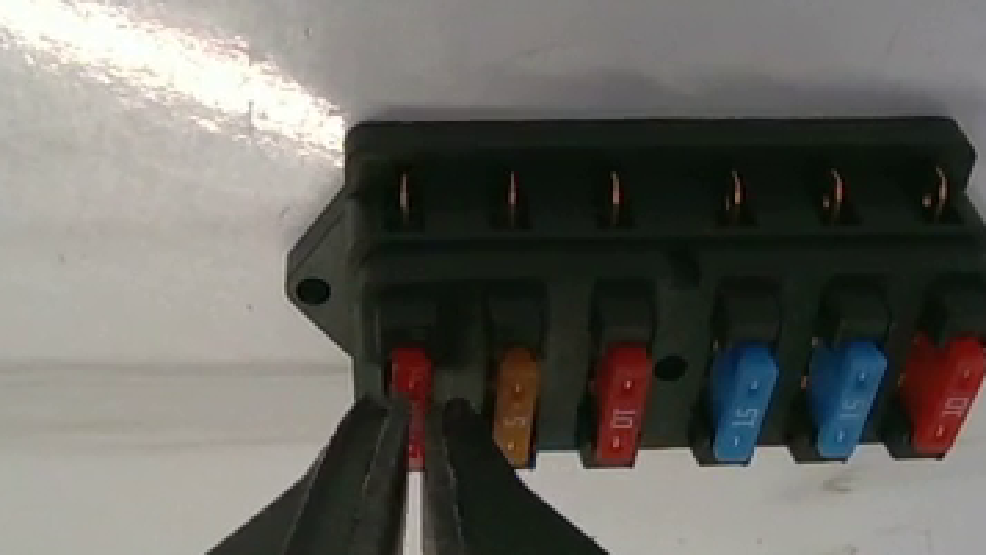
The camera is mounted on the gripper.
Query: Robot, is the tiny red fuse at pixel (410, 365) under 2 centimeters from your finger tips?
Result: Yes
